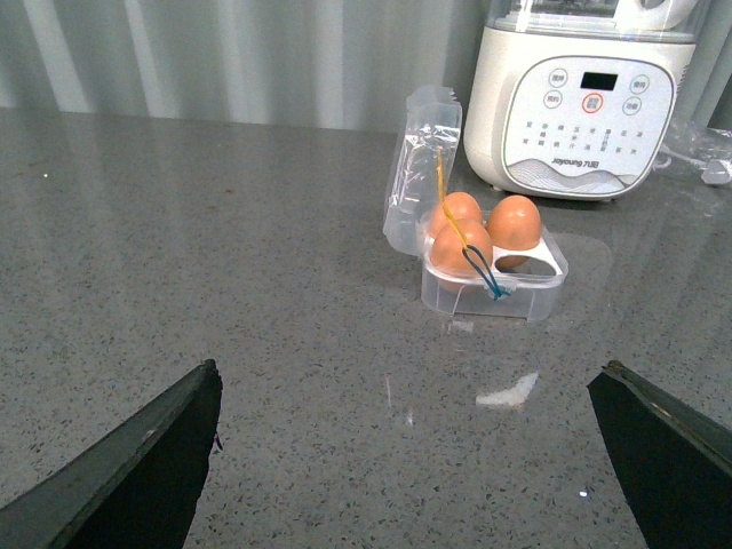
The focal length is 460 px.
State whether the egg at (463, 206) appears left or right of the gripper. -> right
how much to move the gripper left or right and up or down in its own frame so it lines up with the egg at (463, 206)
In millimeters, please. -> right by 65 mm / down by 52 mm
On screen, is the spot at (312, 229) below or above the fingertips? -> above
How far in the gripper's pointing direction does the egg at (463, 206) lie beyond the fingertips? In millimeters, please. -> 244 mm
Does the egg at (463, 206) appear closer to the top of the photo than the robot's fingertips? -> yes
